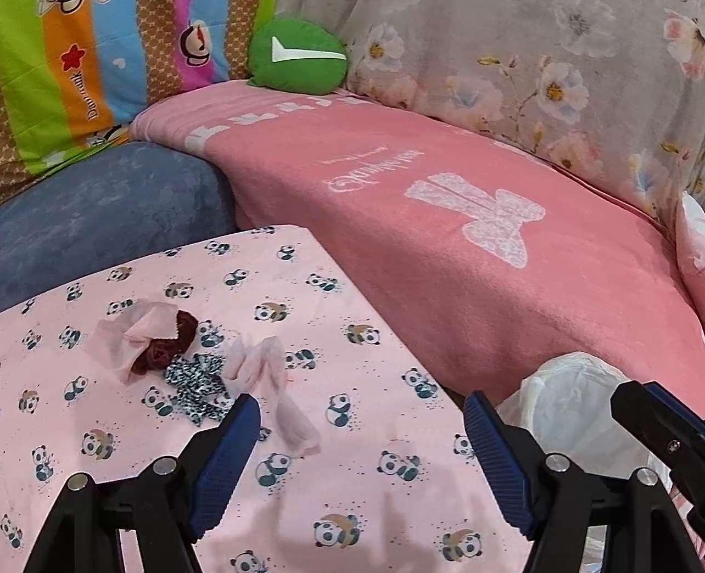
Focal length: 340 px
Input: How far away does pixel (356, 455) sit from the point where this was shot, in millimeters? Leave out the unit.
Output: 248
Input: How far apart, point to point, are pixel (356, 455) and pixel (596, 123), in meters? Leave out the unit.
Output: 0.962
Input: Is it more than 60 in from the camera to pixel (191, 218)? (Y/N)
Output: N
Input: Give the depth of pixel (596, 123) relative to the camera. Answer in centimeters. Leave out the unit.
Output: 65.5
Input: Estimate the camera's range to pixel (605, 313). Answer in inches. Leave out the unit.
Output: 14.9
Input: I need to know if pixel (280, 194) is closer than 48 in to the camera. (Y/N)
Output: Y
